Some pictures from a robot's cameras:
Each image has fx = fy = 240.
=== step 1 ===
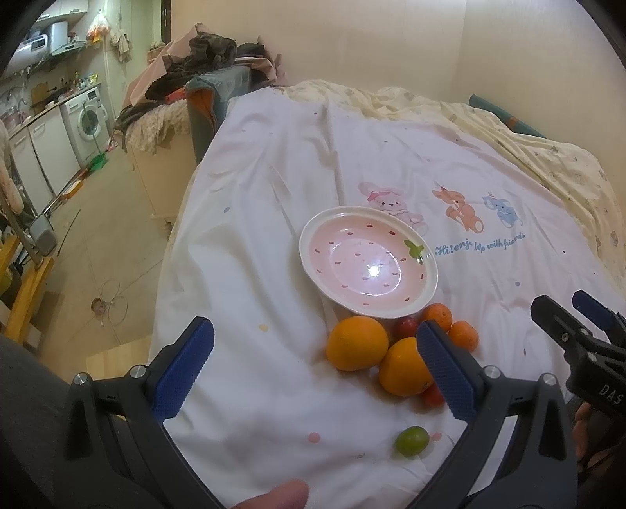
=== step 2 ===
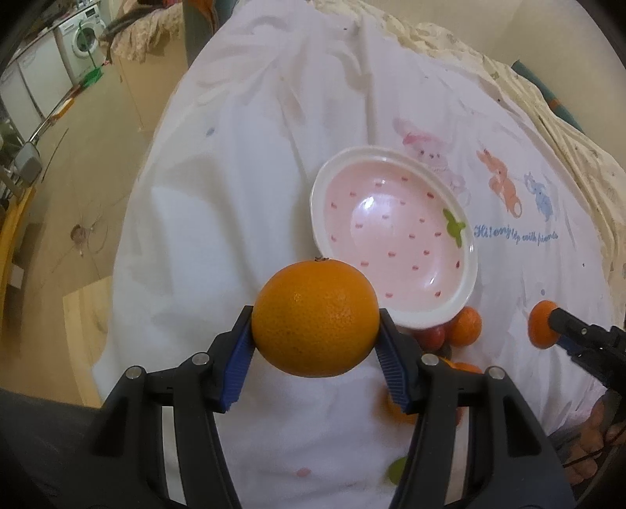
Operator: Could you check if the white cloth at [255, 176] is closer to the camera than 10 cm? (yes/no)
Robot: No.
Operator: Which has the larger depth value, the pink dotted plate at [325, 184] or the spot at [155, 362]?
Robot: The pink dotted plate at [325, 184].
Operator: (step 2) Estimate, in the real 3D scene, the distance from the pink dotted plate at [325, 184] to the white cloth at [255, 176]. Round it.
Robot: 7 cm.
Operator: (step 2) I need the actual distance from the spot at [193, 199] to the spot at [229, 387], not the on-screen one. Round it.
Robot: 16 cm.
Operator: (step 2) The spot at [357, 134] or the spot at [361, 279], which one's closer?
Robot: The spot at [361, 279].
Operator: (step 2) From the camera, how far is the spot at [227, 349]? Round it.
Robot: 8 cm.
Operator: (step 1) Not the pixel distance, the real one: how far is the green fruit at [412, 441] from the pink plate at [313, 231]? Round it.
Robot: 28 cm.
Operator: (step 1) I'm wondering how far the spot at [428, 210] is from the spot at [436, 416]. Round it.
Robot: 36 cm.
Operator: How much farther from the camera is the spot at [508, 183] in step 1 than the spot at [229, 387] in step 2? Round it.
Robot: 50 cm.
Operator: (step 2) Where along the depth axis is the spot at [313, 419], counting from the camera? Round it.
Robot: 15 cm.
